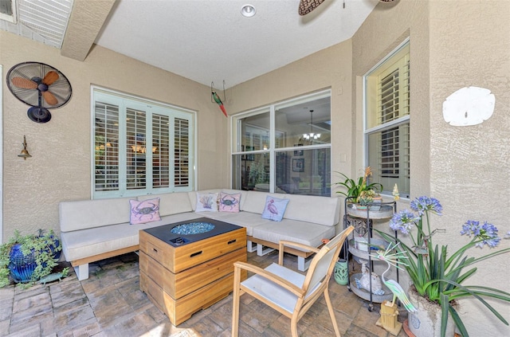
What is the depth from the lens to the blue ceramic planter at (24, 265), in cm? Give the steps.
Opposite edges: (19, 243), (19, 282)
Actual size across the line of sight ~ 39.4 cm
Size in the image = 282 - 243 = 39 px
Focal length ~ 210 px
Depth = focal length * actual size / size in the image = 210 * 39.4 / 39 = 212.2 cm
